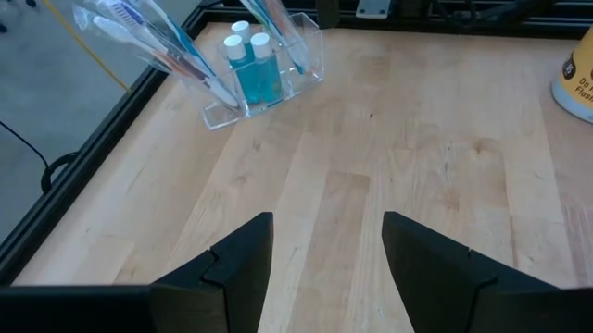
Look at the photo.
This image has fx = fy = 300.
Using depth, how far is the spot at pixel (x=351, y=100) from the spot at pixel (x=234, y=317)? Around 37.7 cm.
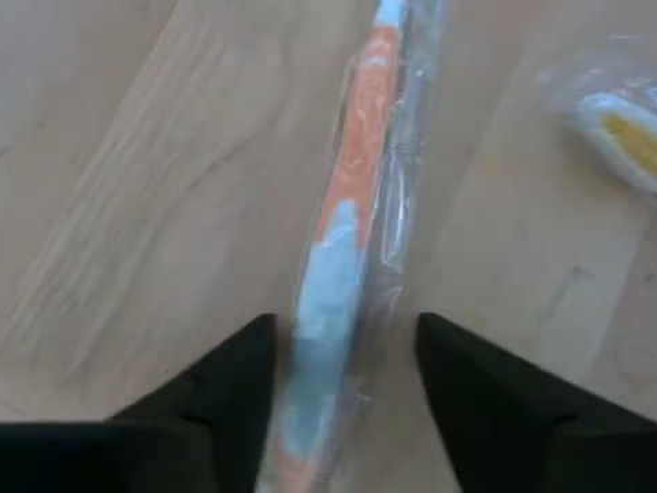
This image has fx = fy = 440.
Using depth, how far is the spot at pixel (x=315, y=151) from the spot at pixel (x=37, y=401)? Around 8.9 cm.
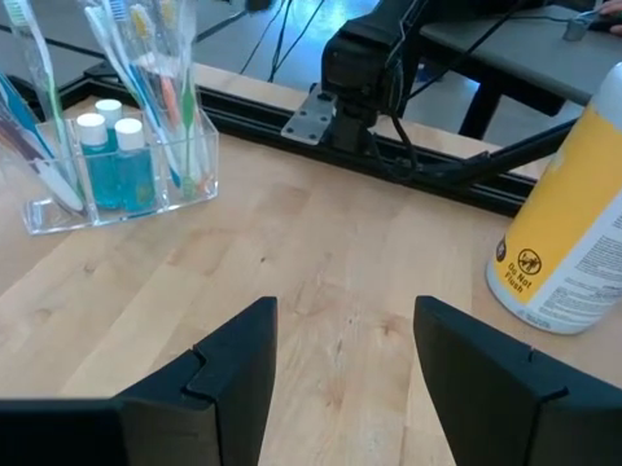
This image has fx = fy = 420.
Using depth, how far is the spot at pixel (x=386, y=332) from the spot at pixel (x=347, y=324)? Around 3.4 cm.
